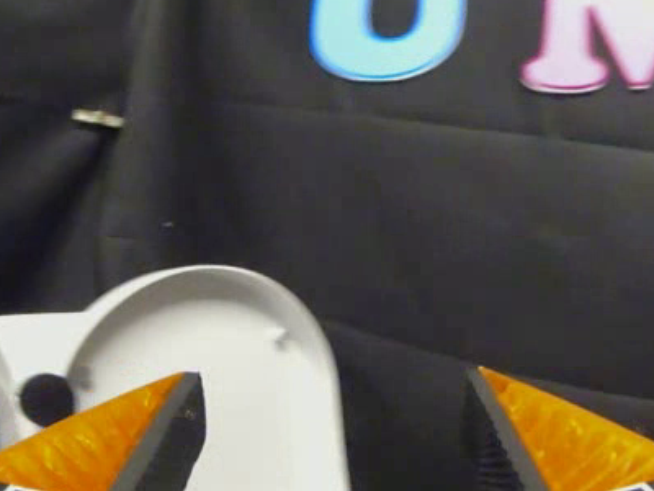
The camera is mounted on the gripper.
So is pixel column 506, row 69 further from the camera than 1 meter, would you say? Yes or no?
No.
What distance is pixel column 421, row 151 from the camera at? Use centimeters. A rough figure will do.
81 centimeters.
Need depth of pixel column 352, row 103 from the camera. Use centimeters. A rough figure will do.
90 centimeters.
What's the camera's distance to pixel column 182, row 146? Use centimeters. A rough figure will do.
118 centimeters.
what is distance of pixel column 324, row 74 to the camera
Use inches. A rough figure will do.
37 inches.
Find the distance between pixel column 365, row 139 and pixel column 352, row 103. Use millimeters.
85 millimeters.
